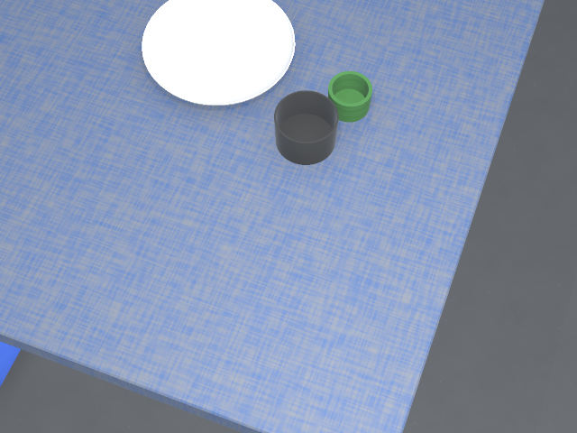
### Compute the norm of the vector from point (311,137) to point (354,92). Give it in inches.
3.2 inches.

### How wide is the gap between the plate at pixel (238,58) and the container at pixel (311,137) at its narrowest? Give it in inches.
1.4 inches.

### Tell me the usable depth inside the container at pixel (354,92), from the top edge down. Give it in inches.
1.1 inches.

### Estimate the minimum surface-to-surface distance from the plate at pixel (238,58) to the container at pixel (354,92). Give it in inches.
2.2 inches.

